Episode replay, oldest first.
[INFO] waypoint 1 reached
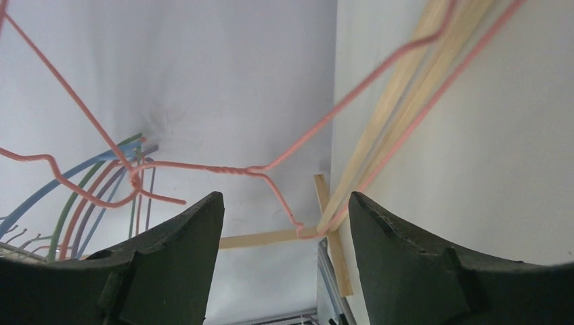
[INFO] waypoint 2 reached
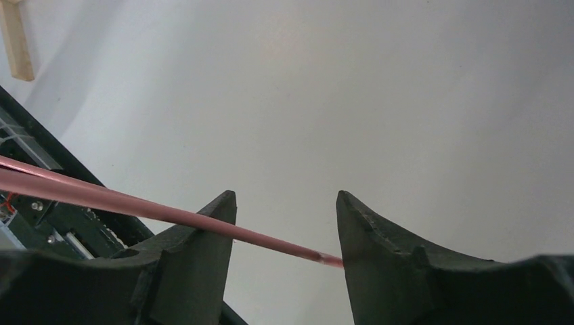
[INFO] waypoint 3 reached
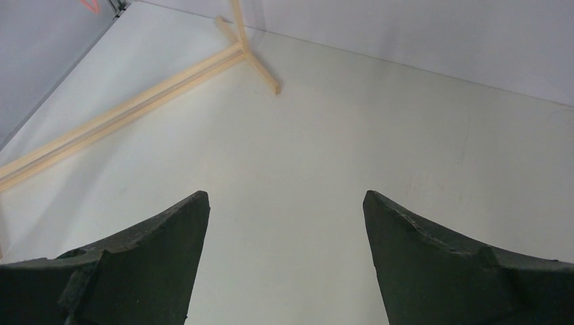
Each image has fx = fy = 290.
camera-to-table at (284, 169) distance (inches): 21.7
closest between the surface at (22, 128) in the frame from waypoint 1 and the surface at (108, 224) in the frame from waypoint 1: surface at (22, 128) in the frame from waypoint 1
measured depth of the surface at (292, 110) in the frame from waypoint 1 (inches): 25.3
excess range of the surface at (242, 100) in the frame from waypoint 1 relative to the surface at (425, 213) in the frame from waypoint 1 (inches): 12.3
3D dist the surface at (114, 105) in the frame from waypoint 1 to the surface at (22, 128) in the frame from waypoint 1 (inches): 7.1
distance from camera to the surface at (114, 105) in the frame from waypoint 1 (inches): 22.8
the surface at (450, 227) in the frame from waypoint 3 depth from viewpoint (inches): 19.3
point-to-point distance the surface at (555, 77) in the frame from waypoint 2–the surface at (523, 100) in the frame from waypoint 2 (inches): 1.5
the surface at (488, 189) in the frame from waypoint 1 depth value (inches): 8.7
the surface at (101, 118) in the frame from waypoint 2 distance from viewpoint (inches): 16.8
